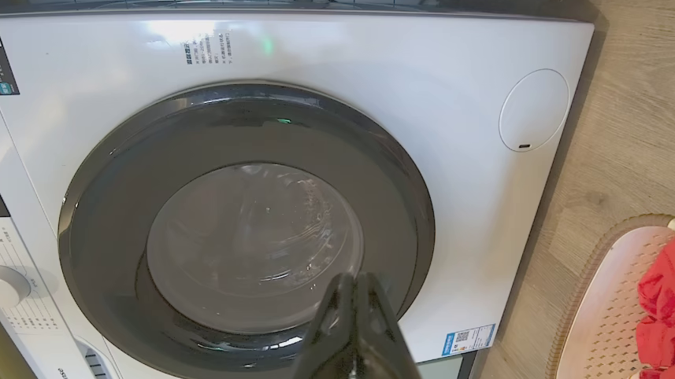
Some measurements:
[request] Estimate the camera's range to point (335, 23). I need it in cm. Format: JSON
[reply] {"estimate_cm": 44.6}
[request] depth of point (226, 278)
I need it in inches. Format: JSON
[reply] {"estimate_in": 22.6}
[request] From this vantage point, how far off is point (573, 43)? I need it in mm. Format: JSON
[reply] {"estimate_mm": 515}
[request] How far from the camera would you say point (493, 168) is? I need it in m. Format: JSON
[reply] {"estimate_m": 0.569}
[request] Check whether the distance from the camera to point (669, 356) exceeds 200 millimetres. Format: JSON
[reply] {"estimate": true}
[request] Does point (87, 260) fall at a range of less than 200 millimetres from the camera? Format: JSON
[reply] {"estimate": false}
